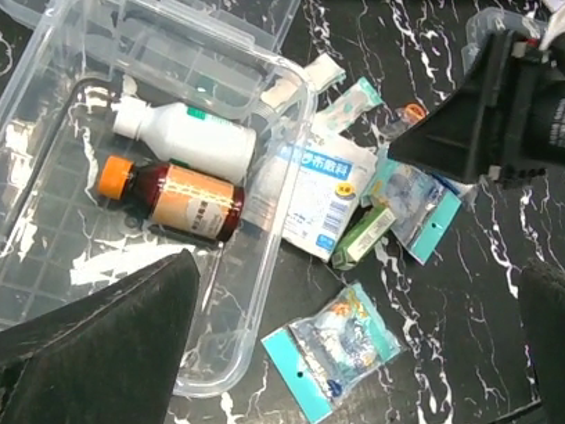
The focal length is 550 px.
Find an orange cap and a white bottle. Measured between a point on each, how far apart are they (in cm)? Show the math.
Orange cap: at (114, 176), depth ≈ 37.2 cm
White bottle: at (179, 132), depth ≈ 39.4 cm
Difference across the image ≈ 5.0 cm
Depth difference = 39.4 - 37.2 = 2.2 cm
Straight-line distance = sqrt(difference across the image^2 + depth difference^2) = sqrt(5.0^2 + 2.2^2) = 5.5 cm
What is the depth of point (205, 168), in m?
0.408
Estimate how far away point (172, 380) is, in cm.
13.1
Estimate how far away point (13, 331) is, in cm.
9.0
